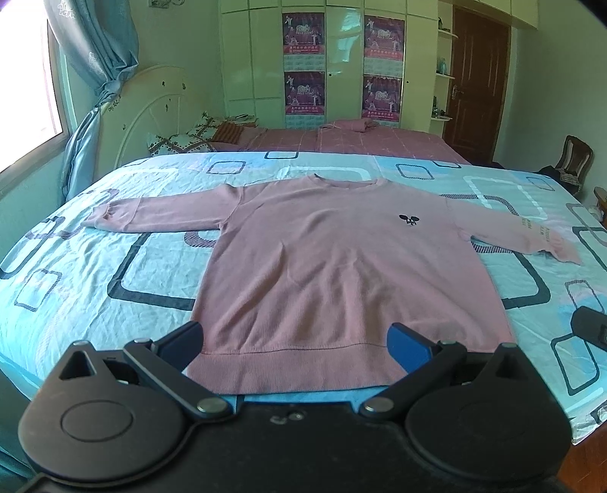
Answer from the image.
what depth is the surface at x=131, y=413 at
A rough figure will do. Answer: 0.05m.
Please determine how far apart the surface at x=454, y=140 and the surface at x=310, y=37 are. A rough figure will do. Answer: 2.11m.
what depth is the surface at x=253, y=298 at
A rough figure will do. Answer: 0.39m.
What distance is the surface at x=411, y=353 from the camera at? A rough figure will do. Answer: 0.11m.
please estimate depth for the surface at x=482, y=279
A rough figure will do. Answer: 0.41m.
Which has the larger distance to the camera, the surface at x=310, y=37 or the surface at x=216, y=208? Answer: The surface at x=310, y=37.
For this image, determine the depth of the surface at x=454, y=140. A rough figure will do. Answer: 2.91m.
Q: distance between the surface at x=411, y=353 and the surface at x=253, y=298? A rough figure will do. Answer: 0.31m.
